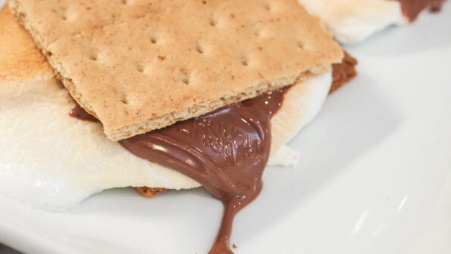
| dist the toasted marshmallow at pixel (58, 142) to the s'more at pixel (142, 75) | 2.2 centimetres |
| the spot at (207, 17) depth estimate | 26.4 centimetres |
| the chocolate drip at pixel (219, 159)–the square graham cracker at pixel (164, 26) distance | 3.3 centimetres |
